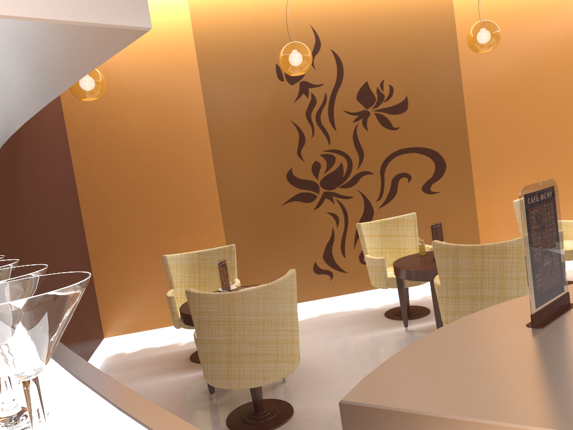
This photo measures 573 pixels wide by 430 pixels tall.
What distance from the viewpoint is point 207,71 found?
220 inches

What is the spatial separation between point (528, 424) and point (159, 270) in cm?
506

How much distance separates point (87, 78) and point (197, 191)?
191cm

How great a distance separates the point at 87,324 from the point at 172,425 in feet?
16.4

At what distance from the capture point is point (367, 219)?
5.95 m

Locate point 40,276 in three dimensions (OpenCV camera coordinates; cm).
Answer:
(-26, 7, 52)

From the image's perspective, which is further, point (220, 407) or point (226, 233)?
point (226, 233)

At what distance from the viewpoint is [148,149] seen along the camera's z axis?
555 cm

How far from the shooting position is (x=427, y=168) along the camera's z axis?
6013 mm

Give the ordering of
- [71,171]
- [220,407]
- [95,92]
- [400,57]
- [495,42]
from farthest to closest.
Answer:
[400,57]
[71,171]
[495,42]
[95,92]
[220,407]

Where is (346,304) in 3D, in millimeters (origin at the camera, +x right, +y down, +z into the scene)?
(711, 1064, 5918)

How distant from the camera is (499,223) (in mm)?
6189

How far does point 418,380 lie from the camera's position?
1225mm

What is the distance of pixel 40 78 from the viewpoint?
553 millimetres

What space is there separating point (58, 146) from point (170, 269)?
1698 millimetres

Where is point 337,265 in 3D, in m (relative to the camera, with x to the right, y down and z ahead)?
(0.61, 0.60, 5.94)

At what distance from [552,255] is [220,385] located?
2262 millimetres

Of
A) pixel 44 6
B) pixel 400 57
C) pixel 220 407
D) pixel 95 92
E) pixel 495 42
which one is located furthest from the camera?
pixel 400 57

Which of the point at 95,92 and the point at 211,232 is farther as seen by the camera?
the point at 211,232

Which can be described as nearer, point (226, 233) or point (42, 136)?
point (42, 136)

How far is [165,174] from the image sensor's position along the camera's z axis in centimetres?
559

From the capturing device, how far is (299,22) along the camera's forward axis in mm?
5686

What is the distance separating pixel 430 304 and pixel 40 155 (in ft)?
13.7
